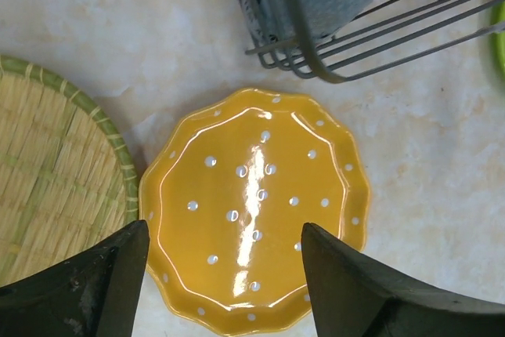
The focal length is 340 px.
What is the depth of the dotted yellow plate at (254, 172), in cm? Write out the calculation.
Physical size: about 19.1 cm
Opposite edges: (169, 306), (330, 115)
Apparent size = sqrt((330 - 169)^2 + (306 - 115)^2) = 250 px
Depth = focal length * physical size / apparent size = 340 * 19.1 / 250 = 26.0 cm
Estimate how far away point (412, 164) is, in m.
0.327
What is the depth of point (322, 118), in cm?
26.6
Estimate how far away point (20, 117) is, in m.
0.212
